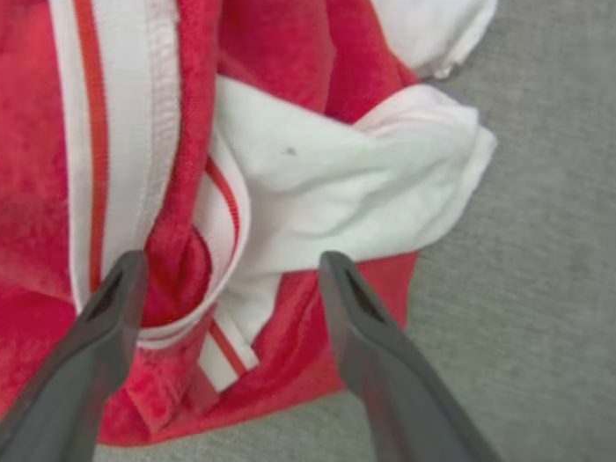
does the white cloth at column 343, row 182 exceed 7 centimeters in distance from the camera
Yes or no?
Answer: Yes.
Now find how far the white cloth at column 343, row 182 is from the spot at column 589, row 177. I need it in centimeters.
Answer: 8.6 centimeters.
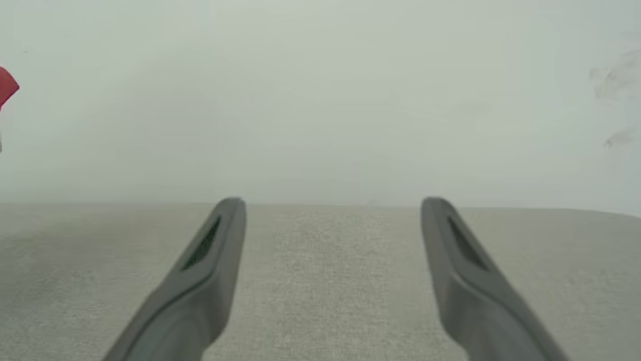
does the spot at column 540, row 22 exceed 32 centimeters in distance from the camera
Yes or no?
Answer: Yes.
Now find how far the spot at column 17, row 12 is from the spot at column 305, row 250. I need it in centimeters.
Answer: 55.9 centimeters.
